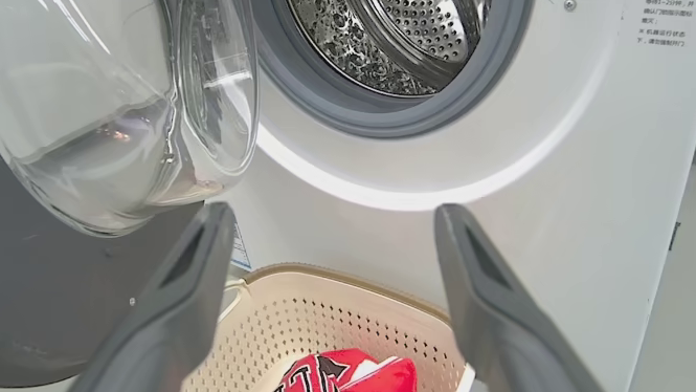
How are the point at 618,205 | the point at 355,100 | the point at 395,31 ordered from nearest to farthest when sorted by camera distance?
the point at 618,205
the point at 355,100
the point at 395,31

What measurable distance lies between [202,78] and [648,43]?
326mm

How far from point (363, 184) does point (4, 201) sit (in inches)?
15.39

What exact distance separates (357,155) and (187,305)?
0.504 metres

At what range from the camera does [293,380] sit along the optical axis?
0.512m

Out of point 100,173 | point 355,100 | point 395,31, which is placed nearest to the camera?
point 100,173

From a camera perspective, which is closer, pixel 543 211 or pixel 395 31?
pixel 543 211

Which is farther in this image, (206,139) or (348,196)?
(348,196)

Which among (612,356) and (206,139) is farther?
(612,356)

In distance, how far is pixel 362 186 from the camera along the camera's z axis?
0.594 metres

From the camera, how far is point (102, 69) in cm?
30.0

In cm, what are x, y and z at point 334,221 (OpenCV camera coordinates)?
(-1.9, 3.2, 63.5)

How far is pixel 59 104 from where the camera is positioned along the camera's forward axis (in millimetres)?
280

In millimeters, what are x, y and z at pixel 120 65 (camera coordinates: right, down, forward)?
(-143, -82, 313)

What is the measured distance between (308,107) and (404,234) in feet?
0.588

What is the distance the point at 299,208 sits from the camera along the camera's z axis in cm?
66.3

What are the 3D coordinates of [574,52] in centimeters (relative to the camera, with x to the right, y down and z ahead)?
(17.7, -11.3, 41.7)

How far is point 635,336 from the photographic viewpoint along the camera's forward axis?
1.649 feet

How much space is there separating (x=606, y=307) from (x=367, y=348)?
0.881 ft

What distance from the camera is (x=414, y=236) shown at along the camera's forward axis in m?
0.577

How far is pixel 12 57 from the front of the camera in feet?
0.845

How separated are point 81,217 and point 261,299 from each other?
0.352 metres

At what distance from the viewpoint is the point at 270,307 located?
64.5cm
